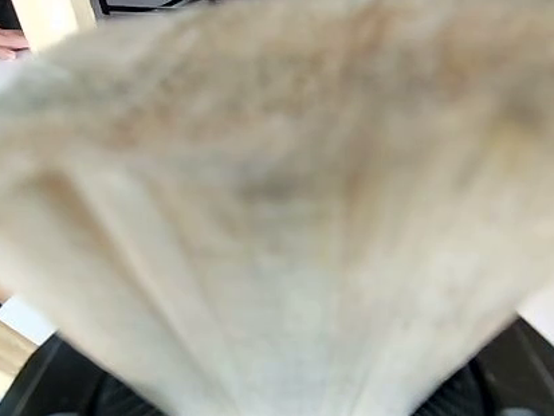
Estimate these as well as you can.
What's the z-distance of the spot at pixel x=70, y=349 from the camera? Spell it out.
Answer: Six centimetres.
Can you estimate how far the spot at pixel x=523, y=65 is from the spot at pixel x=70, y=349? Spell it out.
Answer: Eight centimetres.
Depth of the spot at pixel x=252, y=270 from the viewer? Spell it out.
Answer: Five centimetres.
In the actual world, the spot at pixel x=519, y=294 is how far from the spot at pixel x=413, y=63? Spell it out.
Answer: Four centimetres.
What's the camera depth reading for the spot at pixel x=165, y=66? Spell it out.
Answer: Seven centimetres.
